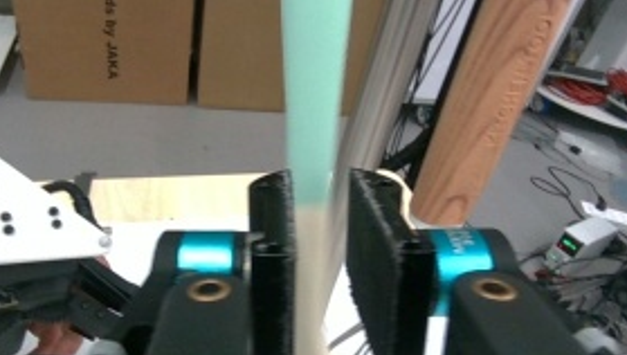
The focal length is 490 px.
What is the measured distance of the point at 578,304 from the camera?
1.545 metres

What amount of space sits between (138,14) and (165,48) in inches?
6.34

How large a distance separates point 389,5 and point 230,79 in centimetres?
190.2

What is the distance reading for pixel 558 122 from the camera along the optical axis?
8.856 feet

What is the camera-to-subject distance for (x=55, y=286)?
0.256m

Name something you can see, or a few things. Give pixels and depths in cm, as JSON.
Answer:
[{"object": "blurred handle", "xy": [320, 61], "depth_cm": 9.7}]

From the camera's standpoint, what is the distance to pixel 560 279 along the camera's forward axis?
63.02 inches

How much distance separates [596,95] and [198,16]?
2.041 metres

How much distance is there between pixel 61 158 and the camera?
1601 mm

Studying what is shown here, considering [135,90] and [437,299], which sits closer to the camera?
[437,299]

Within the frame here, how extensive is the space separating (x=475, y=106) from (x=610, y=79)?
294.1cm

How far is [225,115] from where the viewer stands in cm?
204.2

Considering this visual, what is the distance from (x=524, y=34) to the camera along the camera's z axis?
128mm

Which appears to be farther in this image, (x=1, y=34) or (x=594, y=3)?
(x=594, y=3)

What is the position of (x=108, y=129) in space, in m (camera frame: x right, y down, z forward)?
(-0.777, -0.184, 1.796)

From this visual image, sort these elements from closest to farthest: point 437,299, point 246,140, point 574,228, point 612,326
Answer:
point 437,299
point 612,326
point 574,228
point 246,140

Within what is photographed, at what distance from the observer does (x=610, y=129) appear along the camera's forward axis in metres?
2.761

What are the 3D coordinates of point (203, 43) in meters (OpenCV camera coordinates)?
(-0.432, -0.521, 1.890)
